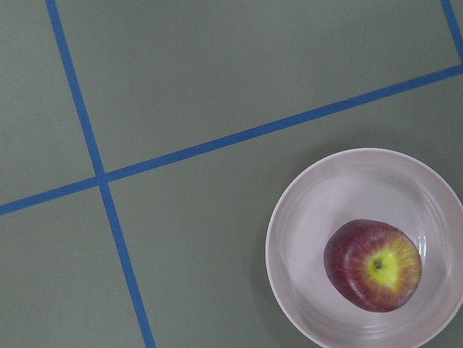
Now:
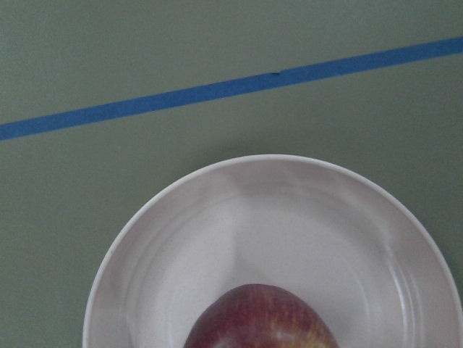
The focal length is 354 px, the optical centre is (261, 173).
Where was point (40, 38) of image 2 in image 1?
[227, 111]
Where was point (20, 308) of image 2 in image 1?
[237, 260]
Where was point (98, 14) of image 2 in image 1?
[258, 94]
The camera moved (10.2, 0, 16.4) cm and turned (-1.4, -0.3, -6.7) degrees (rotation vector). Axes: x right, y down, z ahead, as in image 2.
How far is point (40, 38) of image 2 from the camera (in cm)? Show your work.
Same point in image 1: (227, 111)
Lens distortion: small
Corrected for the turn = (227, 111) rotated by (1.4, 0.3, 6.7) degrees = (237, 99)
Disparity in x = 237 − 40 = 197 px
Pixels from centre = 237 − 261 = -24 px
Depth = (focal length × move right − pixels from centre × move ahead) ÷ disparity = (354 × 10.2 − (-24) × 16.4) ÷ 197 = (3610.8 − (-393.6)) ÷ 197 = 4004.4 ÷ 197 = 20.3 cm
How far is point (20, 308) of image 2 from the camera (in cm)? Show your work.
Same point in image 1: (237, 260)
Lens distortion: small
Corrected for the turn = (237, 260) rotated by (1.4, 0.3, 6.7) degrees = (230, 248)
Disparity in x = 230 − 20 = 210 px
Pixels from centre = 230 − 261 = -31 px
Depth = (focal length × move right − pixels from centre × move ahead) ÷ disparity = (354 × 10.2 − (-31) × 16.4) ÷ 210 = (3610.8 − (-508.4)) ÷ 210 = 4119.2 ÷ 210 = 19.6 cm
